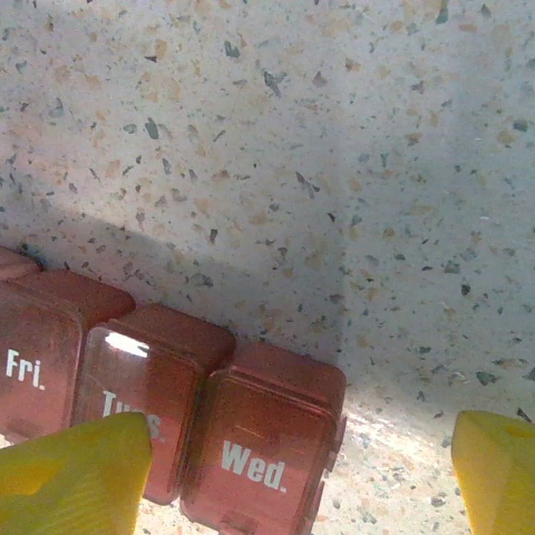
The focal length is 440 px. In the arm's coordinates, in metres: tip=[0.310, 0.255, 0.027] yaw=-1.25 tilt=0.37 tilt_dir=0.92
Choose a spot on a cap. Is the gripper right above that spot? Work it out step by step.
Cap: at (149, 359)
Spot straight below the gripper: (300, 434)
Gap right in the image ≈ -0.032 m
Gap up in the image ≈ 0.016 m
Image right, in the arm's axes = (cos(yaw), sin(yaw)) = (cos(-1.25), sin(-1.25)) = (0.315, -0.949)
Image up, in the arm's axes = (-sin(yaw), cos(yaw)) = (0.949, 0.315)
Move = gap right * image right + gap up * image up = -0.032 * (0.315, -0.949) + 0.016 * (0.949, 0.315) = (0.005, 0.035) m
New position = tip + move = (0.310, 0.255) + (0.005, 0.035) = (0.315, 0.290) m
Distance to move = sqrt(0.005^2 + 0.035^2) = 0.035 m
Lined up (within 0.02 m)? 0.035 >= 0.02, so no
